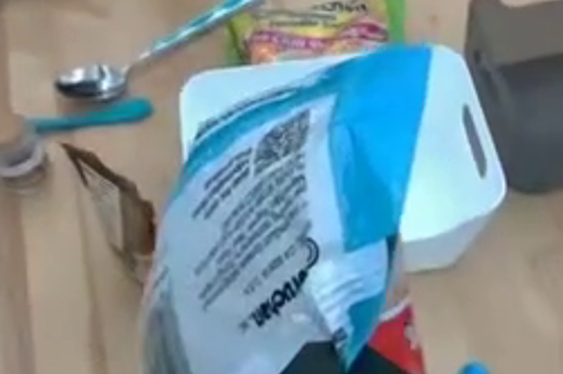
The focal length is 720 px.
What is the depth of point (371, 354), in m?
0.098
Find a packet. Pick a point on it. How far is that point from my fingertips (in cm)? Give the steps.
Where the fingertips would meet: at (333, 369), depth ~ 10.9 cm
Packet: at (342, 27), depth ~ 57.1 cm
Forward = object depth - fingertip depth = 57.1 - 10.9 = 46.2 cm
Right of the fingertips ~ 5.2 cm
Down from the fingertips ~ -19.2 cm
Distance = sqrt(forward**2 + right**2 + down**2) = sqrt(46.2**2 + 5.2**2 + (-19.2)**2) = 50.3 cm
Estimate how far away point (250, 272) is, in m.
0.119
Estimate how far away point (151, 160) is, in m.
0.561
